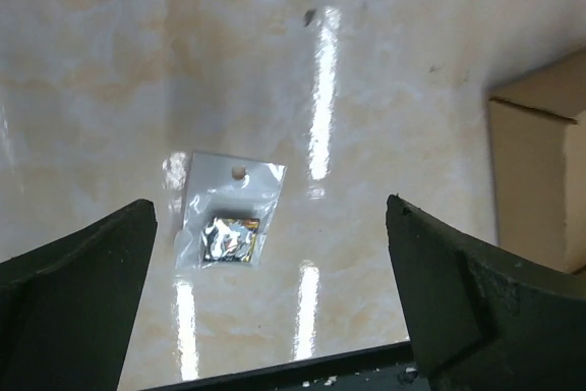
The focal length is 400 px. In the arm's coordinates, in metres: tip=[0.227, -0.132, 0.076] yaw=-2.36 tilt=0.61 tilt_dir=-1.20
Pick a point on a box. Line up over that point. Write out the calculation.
Box: pixel (537, 113)
Going straight down, the gripper lands at: (237, 158)
Offset right in the image ≈ 0.147 m
Offset up in the image ≈ 0.023 m
Image right, in the arm's axes = (cos(yaw), sin(yaw)) = (cos(-2.36), sin(-2.36)) = (-0.710, -0.704)
Image up, in the arm's axes = (-sin(yaw), cos(yaw)) = (0.704, -0.710)
Move = offset right × image right + offset up × image up = 0.147 × (-0.710, -0.704) + 0.023 × (0.704, -0.710) = (-0.088, -0.120) m
Goal = tip + move = (0.227, -0.132) + (-0.088, -0.120) = (0.139, -0.252) m
Length of the move = √((-0.088)² + (-0.120)²) = 0.149 m
Lined up before moving (within 0.02 m)? 0.149 ≥ 0.02, so no
